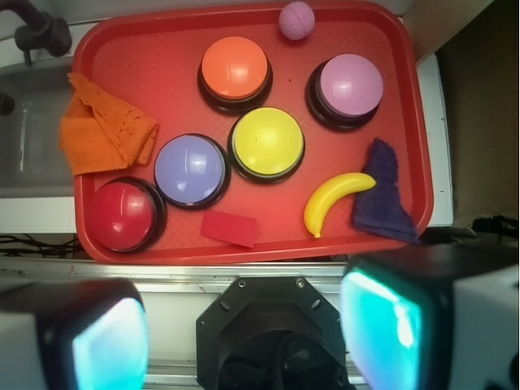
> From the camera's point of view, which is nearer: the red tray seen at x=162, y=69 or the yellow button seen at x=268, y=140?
The yellow button
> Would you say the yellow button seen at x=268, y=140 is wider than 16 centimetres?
No
